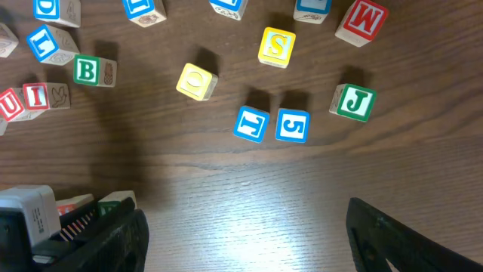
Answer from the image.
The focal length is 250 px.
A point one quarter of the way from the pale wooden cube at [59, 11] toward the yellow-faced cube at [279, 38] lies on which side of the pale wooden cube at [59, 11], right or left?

right

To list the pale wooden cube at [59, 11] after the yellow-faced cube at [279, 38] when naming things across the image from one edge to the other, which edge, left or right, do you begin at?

right

